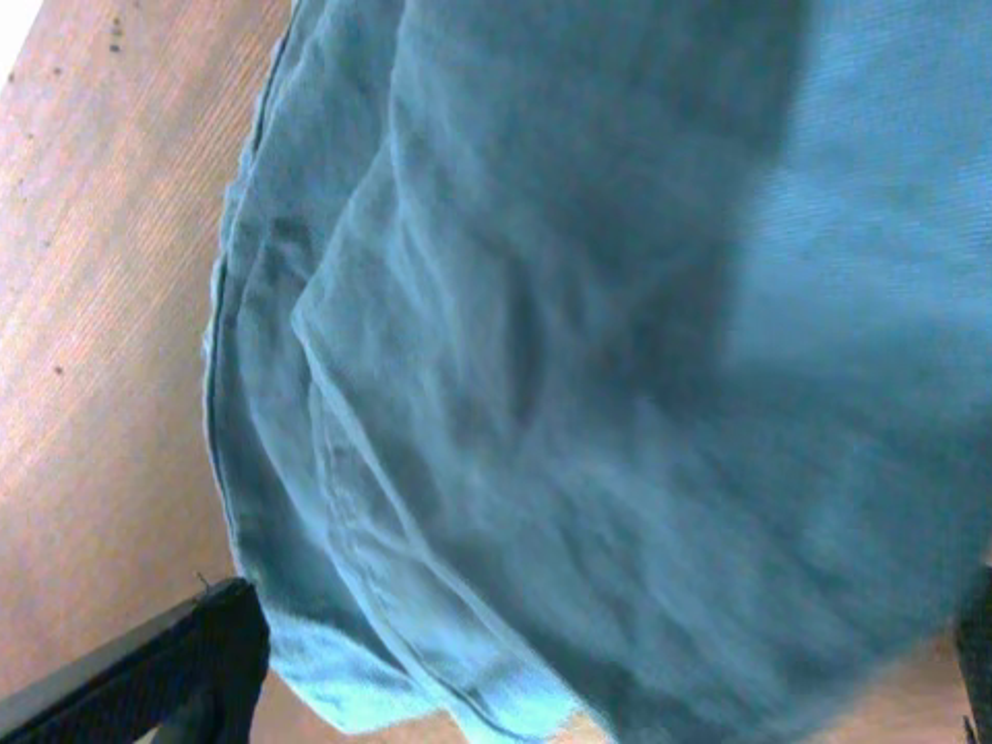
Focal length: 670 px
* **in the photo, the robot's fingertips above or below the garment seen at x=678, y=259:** below
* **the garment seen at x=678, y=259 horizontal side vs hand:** right
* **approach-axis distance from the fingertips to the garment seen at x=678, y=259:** 0.010 m
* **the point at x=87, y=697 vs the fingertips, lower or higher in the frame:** lower
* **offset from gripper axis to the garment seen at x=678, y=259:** right: 0.012 m, up: 0.049 m
